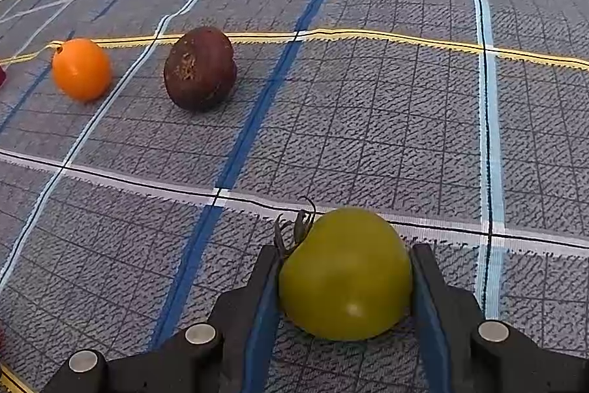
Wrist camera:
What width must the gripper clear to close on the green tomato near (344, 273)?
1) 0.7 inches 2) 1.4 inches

2

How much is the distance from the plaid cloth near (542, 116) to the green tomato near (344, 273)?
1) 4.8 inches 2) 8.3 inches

1

